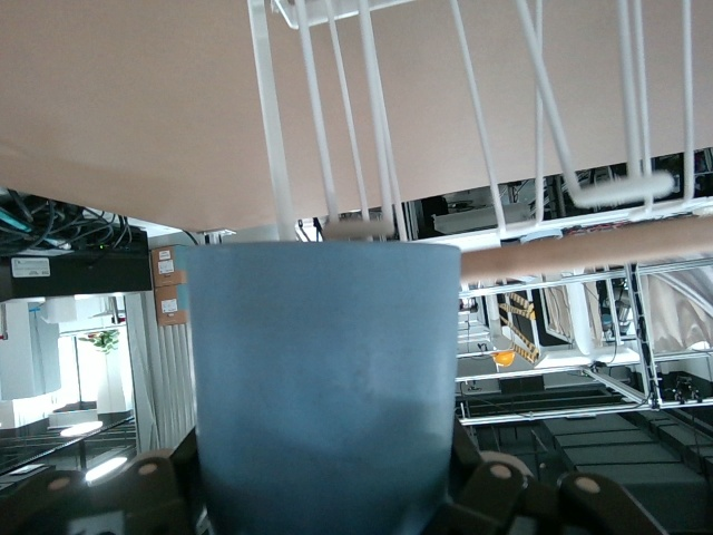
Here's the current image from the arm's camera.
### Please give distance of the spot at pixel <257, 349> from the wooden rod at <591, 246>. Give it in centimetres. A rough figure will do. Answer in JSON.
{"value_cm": 13}

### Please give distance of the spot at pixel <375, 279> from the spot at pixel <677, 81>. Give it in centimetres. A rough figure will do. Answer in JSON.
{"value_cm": 52}

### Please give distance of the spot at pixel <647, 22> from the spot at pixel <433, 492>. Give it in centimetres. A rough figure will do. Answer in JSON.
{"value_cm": 38}

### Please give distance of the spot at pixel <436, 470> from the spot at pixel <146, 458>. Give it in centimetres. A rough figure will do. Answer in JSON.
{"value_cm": 7}

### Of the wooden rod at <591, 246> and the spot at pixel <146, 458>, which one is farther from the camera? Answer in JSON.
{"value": "wooden rod at <591, 246>"}

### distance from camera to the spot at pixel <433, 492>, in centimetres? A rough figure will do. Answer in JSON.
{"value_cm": 10}

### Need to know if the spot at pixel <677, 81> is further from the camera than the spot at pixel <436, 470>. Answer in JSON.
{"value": true}

